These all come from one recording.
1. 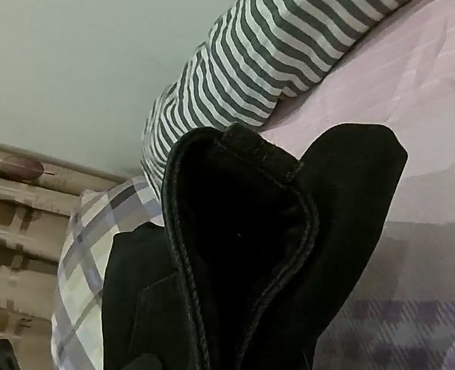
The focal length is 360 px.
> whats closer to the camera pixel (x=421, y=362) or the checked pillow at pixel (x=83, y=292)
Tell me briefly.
Pixel (x=421, y=362), I think.
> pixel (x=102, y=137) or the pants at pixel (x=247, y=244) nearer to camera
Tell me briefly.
The pants at pixel (x=247, y=244) is in front.
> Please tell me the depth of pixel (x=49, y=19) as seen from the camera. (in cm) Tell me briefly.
That's 51.7 cm.
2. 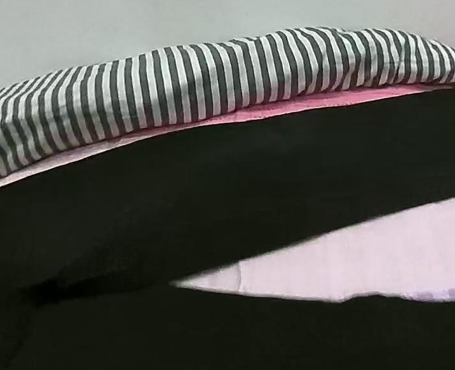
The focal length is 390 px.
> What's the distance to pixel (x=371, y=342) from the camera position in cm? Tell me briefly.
It's roughly 21.3 cm from the lens.
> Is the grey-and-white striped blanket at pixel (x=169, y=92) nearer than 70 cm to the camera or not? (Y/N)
Y
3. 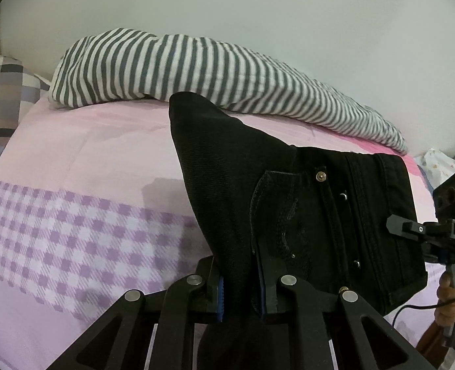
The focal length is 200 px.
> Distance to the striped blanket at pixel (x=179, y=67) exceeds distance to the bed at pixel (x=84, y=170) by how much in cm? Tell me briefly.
My estimate is 4.4 cm.
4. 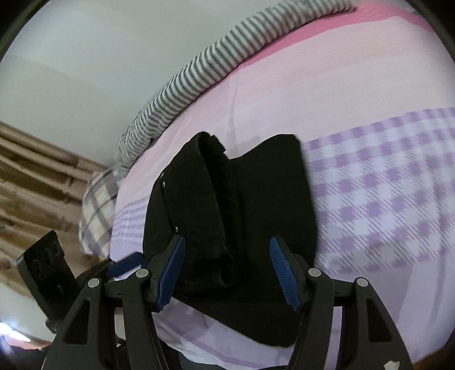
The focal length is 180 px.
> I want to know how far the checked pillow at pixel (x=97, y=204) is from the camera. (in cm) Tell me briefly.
Its depth is about 72.1 cm.
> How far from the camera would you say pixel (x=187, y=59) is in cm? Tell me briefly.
Somewhere near 41.9 cm.
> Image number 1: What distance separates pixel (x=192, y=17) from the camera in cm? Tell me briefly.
It's about 50.6 cm away.
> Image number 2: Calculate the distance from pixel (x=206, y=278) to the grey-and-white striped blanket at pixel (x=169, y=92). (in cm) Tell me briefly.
They're about 23.8 cm apart.
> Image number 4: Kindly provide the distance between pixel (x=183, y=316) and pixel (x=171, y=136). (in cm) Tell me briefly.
Roughly 42.2 cm in a straight line.
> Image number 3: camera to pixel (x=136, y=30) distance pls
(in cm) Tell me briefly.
That's 26.6 cm.
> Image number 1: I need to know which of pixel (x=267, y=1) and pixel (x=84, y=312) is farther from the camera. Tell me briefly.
Pixel (x=84, y=312) is farther.
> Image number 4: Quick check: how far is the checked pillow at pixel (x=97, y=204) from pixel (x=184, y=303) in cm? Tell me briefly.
About 80.0 cm apart.
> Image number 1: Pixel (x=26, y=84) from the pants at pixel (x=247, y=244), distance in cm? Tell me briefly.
It comes to 75.2 cm.
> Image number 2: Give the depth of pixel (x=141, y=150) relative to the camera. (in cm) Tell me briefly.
It's about 42.1 cm away.
